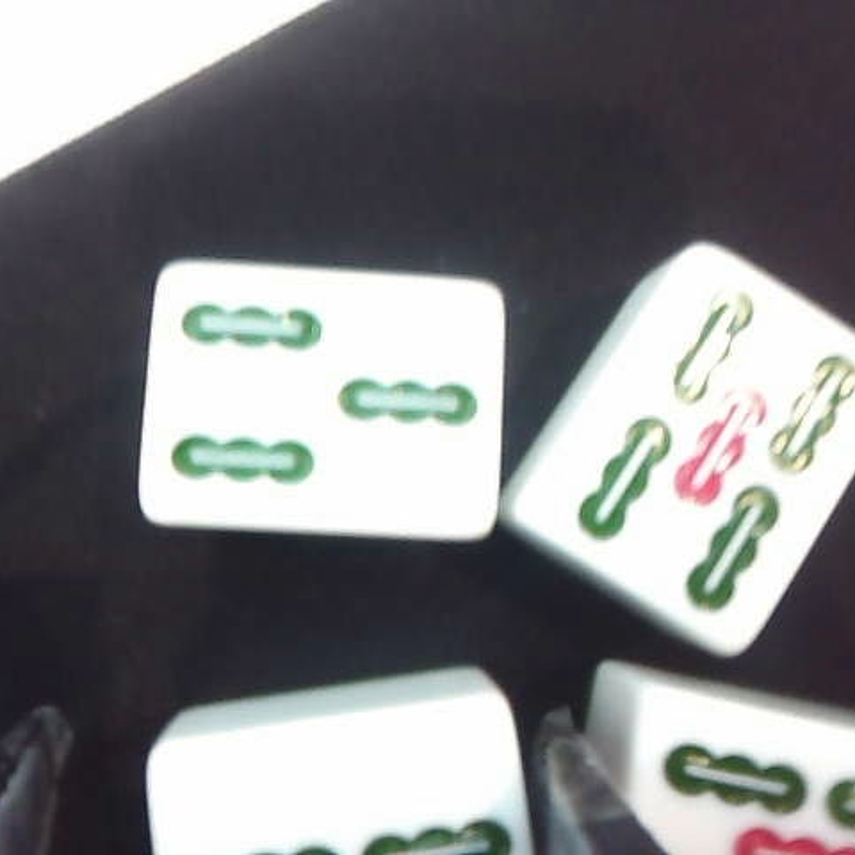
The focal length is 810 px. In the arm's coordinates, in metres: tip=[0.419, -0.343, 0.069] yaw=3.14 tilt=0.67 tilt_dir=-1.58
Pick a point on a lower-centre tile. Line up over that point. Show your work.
Lower-centre tile: pixel (337, 766)
Spot straight below the gripper: (291, 752)
Error right in the picture ≈ 0.006 m
Error up in the picture ≈ -0.002 m
Picture right, in the arm's axes = (cos(yaw), sin(yaw)) = (cos(3.14), sin(3.14)) = (-1.000, 0.002)
Picture up, in the arm's axes = (-sin(yaw), cos(yaw)) = (-0.002, -1.000)
Move = error right × picture right + error up × picture up = 0.006 × (-1.000, 0.002) + (-0.002) × (-0.002, -1.000) = (-0.006, 0.002) m
Goal = tip + move = (0.419, -0.343) + (-0.006, 0.002) = (0.413, -0.341) m
Length of the move = √((-0.006)² + 0.002²) = 0.006 m
Lined up before moving (within 0.02 m)? 0.006 < 0.02, so yes
